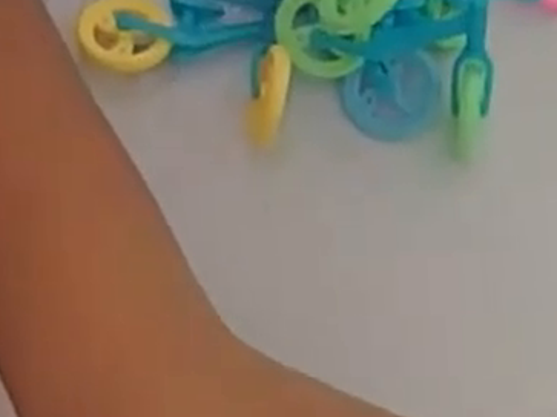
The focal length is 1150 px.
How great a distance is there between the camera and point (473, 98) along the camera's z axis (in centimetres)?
33.8

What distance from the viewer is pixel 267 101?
1.142 ft

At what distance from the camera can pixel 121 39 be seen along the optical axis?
1.164 ft

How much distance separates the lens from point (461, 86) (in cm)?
33.6

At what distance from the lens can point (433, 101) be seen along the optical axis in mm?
350

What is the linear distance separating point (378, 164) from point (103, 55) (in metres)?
0.10

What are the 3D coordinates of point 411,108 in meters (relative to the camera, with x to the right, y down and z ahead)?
(0.041, -0.031, 0.354)

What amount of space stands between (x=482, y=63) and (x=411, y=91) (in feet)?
0.09

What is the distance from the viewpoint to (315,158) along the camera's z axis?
38.0 cm

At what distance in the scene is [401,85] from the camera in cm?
34.9

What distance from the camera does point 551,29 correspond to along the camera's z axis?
369 millimetres

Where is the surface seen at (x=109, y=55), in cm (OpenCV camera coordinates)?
(-5.2, -4.7, 35.2)

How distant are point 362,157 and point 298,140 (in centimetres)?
2.2

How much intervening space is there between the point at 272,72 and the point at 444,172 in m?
0.07

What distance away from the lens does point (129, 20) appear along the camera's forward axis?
0.36 meters

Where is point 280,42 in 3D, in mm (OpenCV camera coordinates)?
(0, -50, 344)
